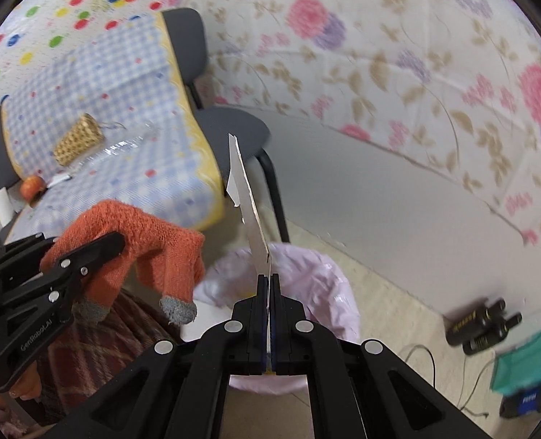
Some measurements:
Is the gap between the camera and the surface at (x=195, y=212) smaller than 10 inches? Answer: nope
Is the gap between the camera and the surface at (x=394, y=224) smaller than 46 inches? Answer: yep
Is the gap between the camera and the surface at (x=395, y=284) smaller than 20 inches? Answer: nope
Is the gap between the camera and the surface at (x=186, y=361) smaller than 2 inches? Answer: nope
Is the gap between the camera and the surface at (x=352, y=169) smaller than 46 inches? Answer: yep
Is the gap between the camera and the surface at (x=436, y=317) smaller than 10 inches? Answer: nope
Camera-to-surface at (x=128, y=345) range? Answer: about 7.1 inches
